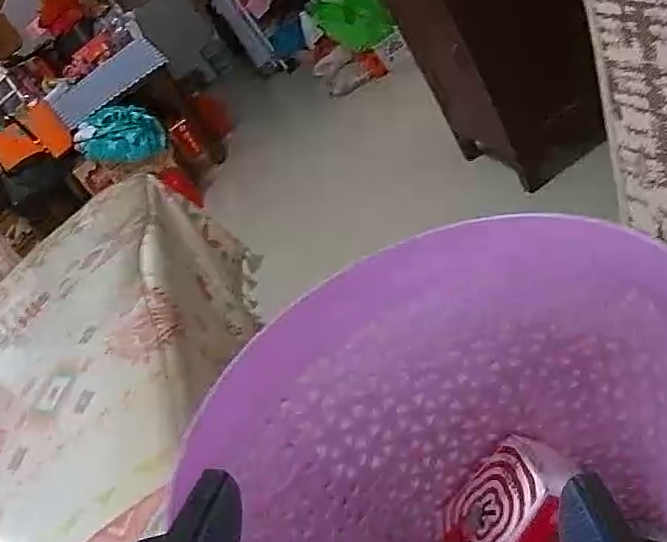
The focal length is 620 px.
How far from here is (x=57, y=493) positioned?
317mm

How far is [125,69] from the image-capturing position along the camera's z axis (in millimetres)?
2849

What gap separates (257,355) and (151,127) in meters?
2.566

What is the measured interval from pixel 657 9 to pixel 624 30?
0.138ft

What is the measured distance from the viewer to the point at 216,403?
24.9 centimetres

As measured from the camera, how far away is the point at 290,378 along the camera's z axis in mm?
275

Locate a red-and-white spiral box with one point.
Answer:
(495, 511)

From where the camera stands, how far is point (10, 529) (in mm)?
318

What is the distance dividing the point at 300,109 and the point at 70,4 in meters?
1.449

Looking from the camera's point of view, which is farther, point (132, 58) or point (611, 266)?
point (132, 58)

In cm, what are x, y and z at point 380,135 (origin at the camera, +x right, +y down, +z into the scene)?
(18.1, -54.2, 240.9)

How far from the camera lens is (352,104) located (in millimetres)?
2863

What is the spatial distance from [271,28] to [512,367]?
3.978 metres

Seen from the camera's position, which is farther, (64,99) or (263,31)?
(263,31)

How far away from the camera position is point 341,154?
2471mm

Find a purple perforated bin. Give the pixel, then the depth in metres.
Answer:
(468,351), 0.295 metres

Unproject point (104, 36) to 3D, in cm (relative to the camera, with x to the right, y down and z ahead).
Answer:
(-120.6, -122.4, 288.1)

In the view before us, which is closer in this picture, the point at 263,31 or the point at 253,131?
the point at 253,131

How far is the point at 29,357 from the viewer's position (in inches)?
19.80
